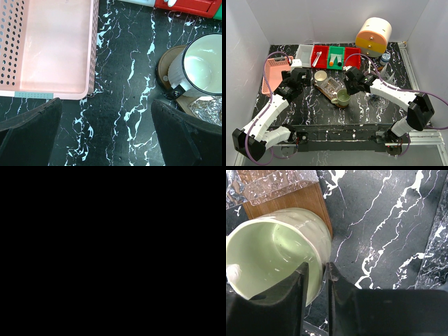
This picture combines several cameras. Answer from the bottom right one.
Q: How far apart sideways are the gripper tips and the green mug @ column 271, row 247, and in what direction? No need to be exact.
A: left 2 inches
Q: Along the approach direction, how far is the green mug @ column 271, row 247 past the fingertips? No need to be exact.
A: 2 inches
